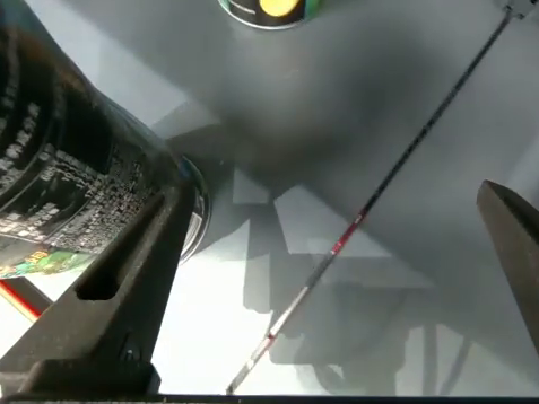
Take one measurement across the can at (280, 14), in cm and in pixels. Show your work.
Physical size ≈ 5.5 cm
Edges: (229, 14), (314, 14)
Size in the image = 314 - 229 = 85 px
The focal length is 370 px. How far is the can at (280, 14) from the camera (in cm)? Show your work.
Depth = focal length * physical size / size in the image = 370 * 5.5 / 85 = 23.9 cm
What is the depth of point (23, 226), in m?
0.082
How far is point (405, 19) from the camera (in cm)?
24.1
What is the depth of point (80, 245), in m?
0.106
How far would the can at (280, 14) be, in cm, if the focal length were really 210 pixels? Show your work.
Depth = focal length * physical size / size in the image = 210 * 5.5 / 85 = 13.6 cm
